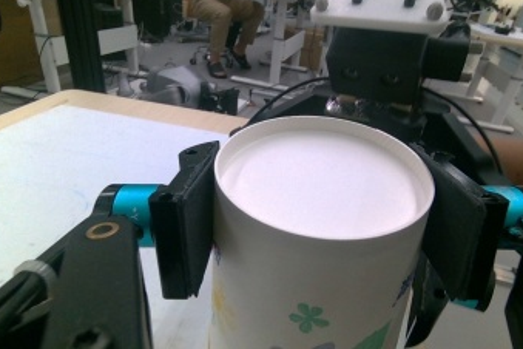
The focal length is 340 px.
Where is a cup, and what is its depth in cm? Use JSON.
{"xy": [326, 187], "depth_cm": 8.3}
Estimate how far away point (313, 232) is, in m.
0.071
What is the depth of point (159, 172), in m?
0.397
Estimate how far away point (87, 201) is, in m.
0.335
